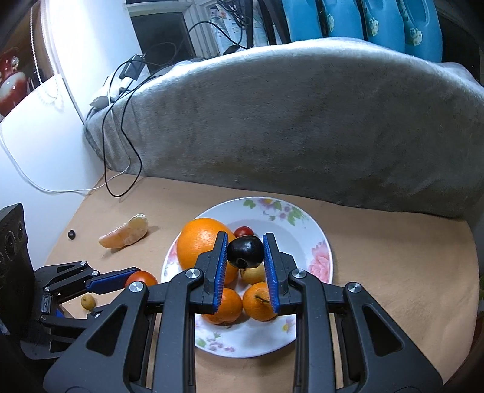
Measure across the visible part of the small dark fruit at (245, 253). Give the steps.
Real span ≈ 2.2 cm
Endpoints: (244, 235), (246, 268)
Apparent span = √((246 - 244)² + (268 - 235)²) = 33 px
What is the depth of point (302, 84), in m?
0.138
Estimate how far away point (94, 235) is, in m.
0.295
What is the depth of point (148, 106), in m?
0.228
